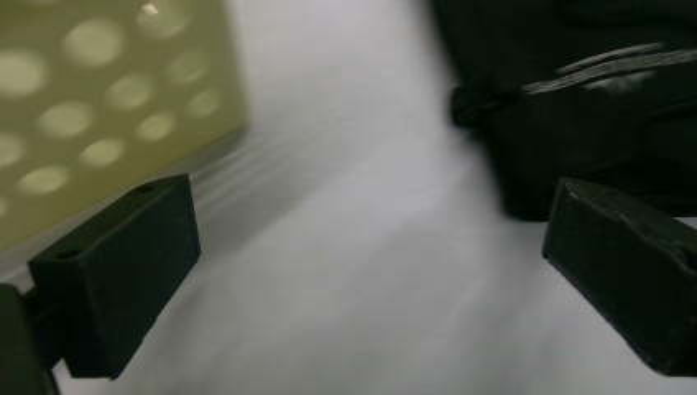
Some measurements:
Now determine: the surface at column 122, row 63 or the surface at column 541, row 78, which is farther from the camera?
Answer:
The surface at column 541, row 78 is the farther one.
The surface at column 270, row 298 or the surface at column 263, row 46, which one's closer?
Answer:
The surface at column 270, row 298 is nearer the lens.
Taking depth into account, what's the distance between the surface at column 613, row 247 and the surface at column 498, row 257?
Answer:
It's about 5.2 cm.
How much distance separates the camera from the surface at column 273, row 99?
Answer:
Maybe 13.5 cm.
Length of the straight line joining the surface at column 122, row 63 and the surface at column 270, row 298?
Answer:
I get 7.1 cm.
how far away is the surface at column 541, row 78 from the surface at column 273, row 99
Answer:
About 9.2 cm apart.
How far does the camera sit from the surface at column 498, row 257?
Answer:
Its depth is about 11.6 cm.
Quick sanity check: the surface at column 613, row 247 more than 9.3 cm out from the camera? Answer yes or no.
Answer:
No.
